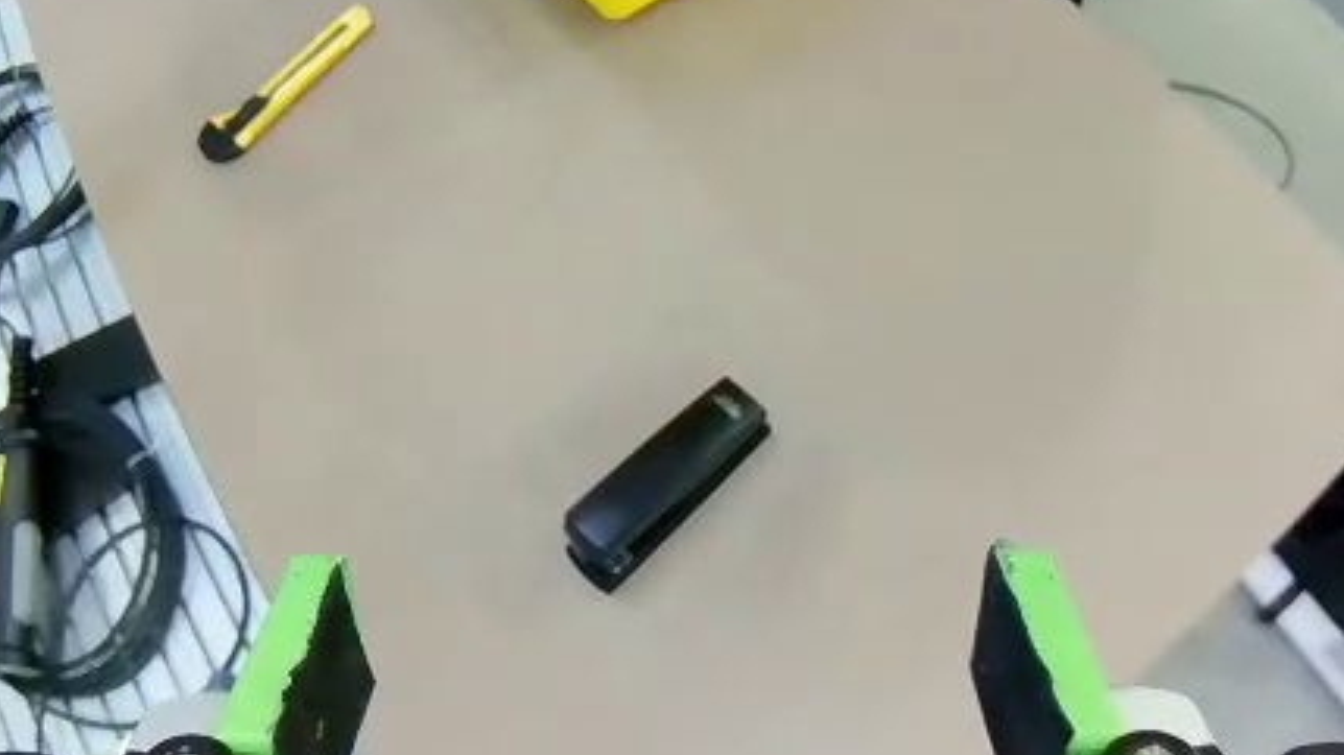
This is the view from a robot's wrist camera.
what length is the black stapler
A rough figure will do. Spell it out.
one hundred eighteen millimetres
